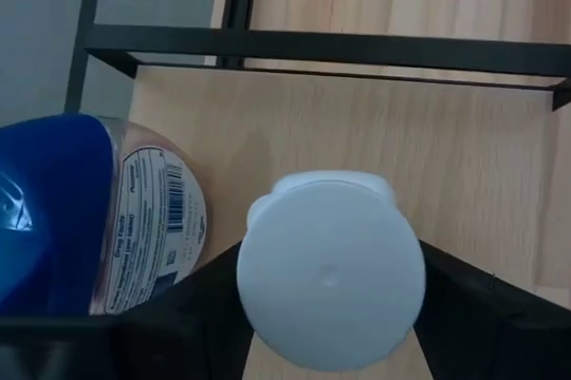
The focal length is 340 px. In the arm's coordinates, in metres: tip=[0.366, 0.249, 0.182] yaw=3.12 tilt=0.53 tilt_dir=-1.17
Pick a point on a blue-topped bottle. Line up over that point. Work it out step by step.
Blue-topped bottle: at (38, 232)
Where the gripper would land: (337, 252)
Gap right in the image: about -0.057 m
Gap up in the image: about 0.006 m
Image right, in the arm's axes = (cos(yaw), sin(yaw)) = (cos(3.12), sin(3.12)) = (-1.000, 0.022)
Image up, in the arm's axes = (-sin(yaw), cos(yaw)) = (-0.022, -1.000)
Move = gap right * image right + gap up * image up = -0.057 * (-1.000, 0.022) + 0.006 * (-0.022, -1.000) = (0.057, -0.007) m
New position = tip + move = (0.366, 0.249) + (0.057, -0.007) = (0.423, 0.242) m
Distance to move = sqrt(0.057^2 + (-0.007)^2) = 0.057 m
Lined up before the move (within 0.02 m)? 0.057 >= 0.02, so no
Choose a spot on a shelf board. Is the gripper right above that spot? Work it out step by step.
Shelf board: at (389, 126)
Where the gripper would land: (337, 252)
Gap right in the image: about 0.018 m
Gap up in the image: about 0.052 m
Image right, in the arm's axes = (cos(yaw), sin(yaw)) = (cos(3.12), sin(3.12)) = (-1.000, 0.022)
Image up, in the arm's axes = (-sin(yaw), cos(yaw)) = (-0.022, -1.000)
Move = gap right * image right + gap up * image up = 0.018 * (-1.000, 0.022) + 0.052 * (-0.022, -1.000) = (-0.019, -0.052) m
New position = tip + move = (0.366, 0.249) + (-0.019, -0.052) = (0.347, 0.197) m
Distance to move = sqrt((-0.019)^2 + (-0.052)^2) = 0.055 m
Lined up (within 0.02 m)? 0.055 >= 0.02, so no
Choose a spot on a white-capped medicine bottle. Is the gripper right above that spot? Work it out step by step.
White-capped medicine bottle: at (329, 253)
Where the gripper would land: (337, 252)
Gap right in the image: about 0.004 m
Gap up in the image: about 0.001 m
Image right, in the arm's axes = (cos(yaw), sin(yaw)) = (cos(3.12), sin(3.12)) = (-1.000, 0.022)
Image up, in the arm's axes = (-sin(yaw), cos(yaw)) = (-0.022, -1.000)
Move = gap right * image right + gap up * image up = 0.004 * (-1.000, 0.022) + 0.001 * (-0.022, -1.000) = (-0.004, -0.001) m
New position = tip + move = (0.366, 0.249) + (-0.004, -0.001) = (0.362, 0.248) m
Distance to move = sqrt((-0.004)^2 + (-0.001)^2) = 0.004 m
Lined up (within 0.02 m)? 0.004 < 0.02, so yes
